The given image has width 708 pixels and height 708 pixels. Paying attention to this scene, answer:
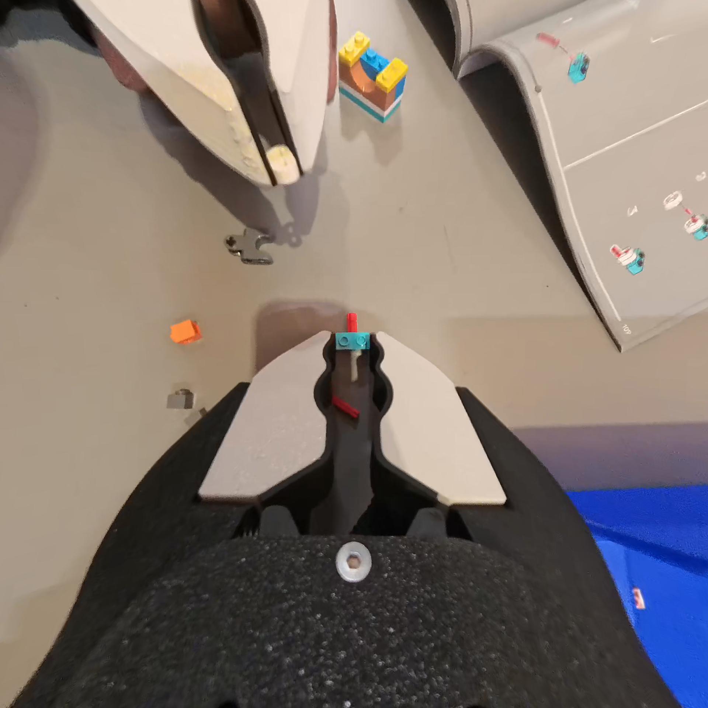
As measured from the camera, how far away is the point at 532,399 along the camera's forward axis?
0.150 m

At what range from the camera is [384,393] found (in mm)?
99

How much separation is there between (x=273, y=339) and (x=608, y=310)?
173 millimetres

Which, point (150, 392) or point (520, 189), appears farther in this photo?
point (520, 189)

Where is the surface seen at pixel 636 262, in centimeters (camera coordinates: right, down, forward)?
(14.9, -4.8, 15.6)

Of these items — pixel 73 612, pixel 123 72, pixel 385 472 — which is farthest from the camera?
pixel 123 72

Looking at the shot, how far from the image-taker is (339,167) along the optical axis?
0.534 feet

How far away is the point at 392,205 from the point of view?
16.1 centimetres

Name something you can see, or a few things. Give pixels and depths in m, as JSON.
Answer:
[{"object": "orange brick", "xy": [186, 332], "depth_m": 0.140}, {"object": "open instruction booklet", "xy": [613, 172], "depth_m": 0.151}, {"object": "small grey brick", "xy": [180, 399], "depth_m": 0.136}, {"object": "link", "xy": [283, 165], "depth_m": 0.090}, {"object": "short red pin", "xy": [351, 321], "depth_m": 0.144}]

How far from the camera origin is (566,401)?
150 mm

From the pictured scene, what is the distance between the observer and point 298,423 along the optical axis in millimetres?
81

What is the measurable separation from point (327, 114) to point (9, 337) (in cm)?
19.9

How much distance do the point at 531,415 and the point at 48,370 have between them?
0.237 meters

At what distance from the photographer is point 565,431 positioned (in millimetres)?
148

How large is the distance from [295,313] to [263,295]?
0.062ft

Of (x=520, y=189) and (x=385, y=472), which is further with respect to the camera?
(x=520, y=189)

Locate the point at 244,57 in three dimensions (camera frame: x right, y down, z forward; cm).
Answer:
(-6.3, -16.9, 16.9)

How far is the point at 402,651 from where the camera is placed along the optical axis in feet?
0.134
